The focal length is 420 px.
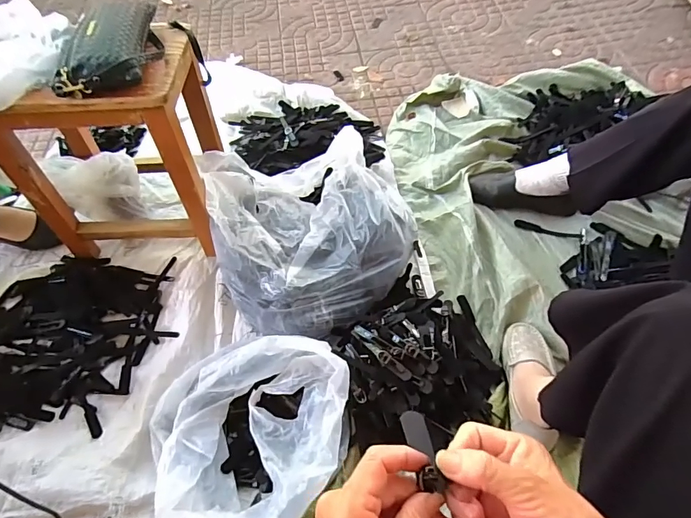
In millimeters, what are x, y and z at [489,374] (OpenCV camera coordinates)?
(238, 194, 725)

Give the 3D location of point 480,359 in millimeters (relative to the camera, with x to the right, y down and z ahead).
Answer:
(227, 171, 735)

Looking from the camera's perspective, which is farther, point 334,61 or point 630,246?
point 334,61

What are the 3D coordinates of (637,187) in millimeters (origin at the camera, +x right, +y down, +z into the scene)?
(489, -120, 744)

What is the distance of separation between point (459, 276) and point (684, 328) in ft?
1.65

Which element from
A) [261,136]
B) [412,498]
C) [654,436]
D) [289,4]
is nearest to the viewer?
[412,498]

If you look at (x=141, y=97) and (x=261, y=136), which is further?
(x=261, y=136)

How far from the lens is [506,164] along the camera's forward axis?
0.99 meters

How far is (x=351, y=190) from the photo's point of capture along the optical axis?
77.6 cm

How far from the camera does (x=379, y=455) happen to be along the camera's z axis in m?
0.27

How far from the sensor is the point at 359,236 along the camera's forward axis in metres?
0.75

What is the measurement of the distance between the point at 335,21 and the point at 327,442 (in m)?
1.30

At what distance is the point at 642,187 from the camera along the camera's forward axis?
0.74 meters

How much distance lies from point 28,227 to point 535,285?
40.68 inches

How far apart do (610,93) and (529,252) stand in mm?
533

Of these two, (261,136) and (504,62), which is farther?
(504,62)

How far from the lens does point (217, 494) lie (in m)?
0.61

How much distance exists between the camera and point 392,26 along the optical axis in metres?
1.36

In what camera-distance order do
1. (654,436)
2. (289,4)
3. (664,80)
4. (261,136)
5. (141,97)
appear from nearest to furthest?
(654,436)
(141,97)
(261,136)
(664,80)
(289,4)

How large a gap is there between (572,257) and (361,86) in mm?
724

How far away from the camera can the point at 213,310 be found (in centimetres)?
79.6

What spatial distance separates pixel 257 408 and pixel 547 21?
1.39 m

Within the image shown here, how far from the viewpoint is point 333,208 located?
2.530ft
